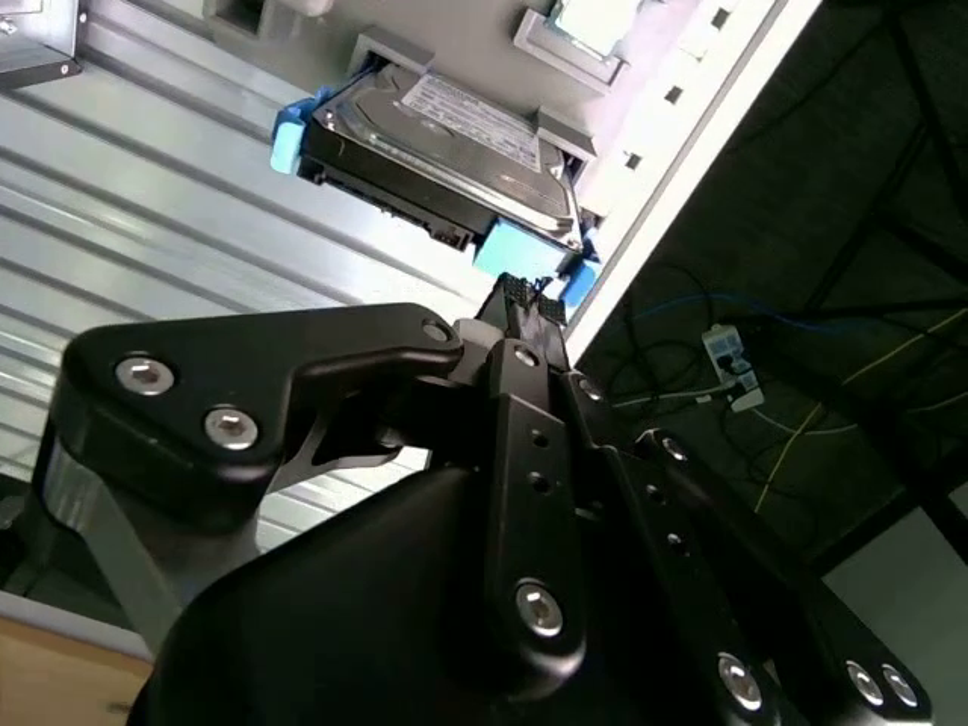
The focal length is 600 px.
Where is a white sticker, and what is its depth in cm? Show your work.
Position in the image: (456, 109)
Opposite edges: (413, 87), (539, 152)
Span in pixels = √((539 - 413)² + (152 - 87)²) = 142 px
Actual span ≈ 6.1 cm
Depth = focal length · actual span / span in pixels = 600 · 6.1 / 142 = 25.8 cm
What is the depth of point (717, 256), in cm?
119.8
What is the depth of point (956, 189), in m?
0.888
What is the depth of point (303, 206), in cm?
36.1
